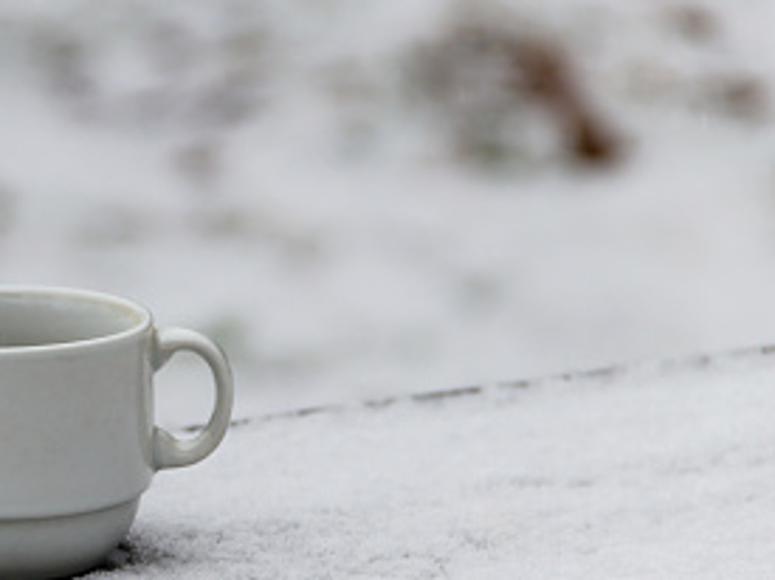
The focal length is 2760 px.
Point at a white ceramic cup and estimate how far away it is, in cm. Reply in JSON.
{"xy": [12, 426], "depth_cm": 71.9}
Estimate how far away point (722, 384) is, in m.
0.908
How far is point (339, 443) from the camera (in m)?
0.859
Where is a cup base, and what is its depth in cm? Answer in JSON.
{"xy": [4, 544], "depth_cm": 72.6}
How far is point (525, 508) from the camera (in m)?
0.793
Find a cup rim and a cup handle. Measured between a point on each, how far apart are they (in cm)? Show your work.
Cup rim: at (1, 291), depth ≈ 77.5 cm
Cup handle: at (221, 398), depth ≈ 75.7 cm
Offset across the image ≈ 6.8 cm
Depth offset = 77.5 - 75.7 = 1.8 cm
Total distance = √(offset across the image² + depth offset²) = √(6.8² + 1.8²) = 7.0 cm
